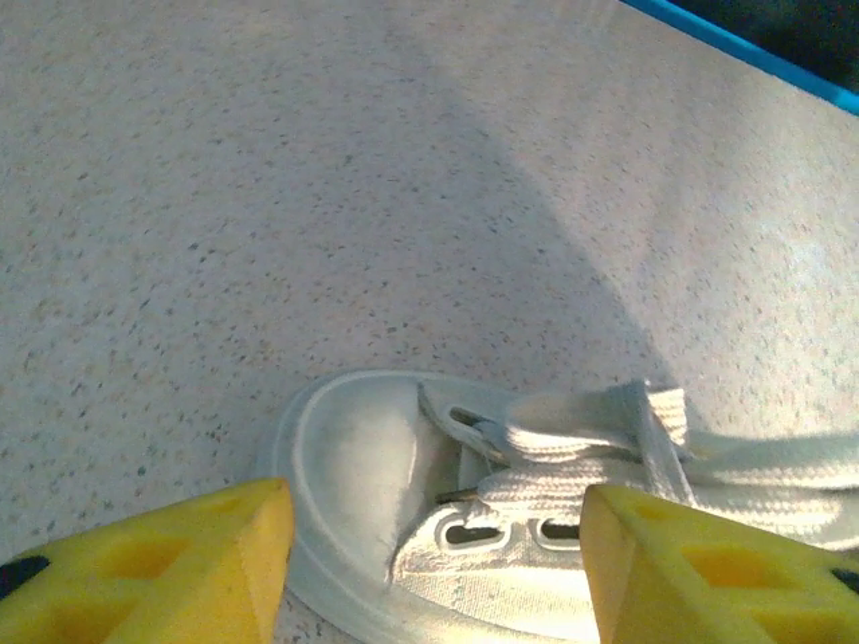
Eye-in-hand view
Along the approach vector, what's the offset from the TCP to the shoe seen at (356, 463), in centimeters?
6.1 cm.
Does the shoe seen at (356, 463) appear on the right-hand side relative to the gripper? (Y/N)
N
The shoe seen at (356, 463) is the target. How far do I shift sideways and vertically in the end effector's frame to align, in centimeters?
Left 2.6 cm; down 4.4 cm.
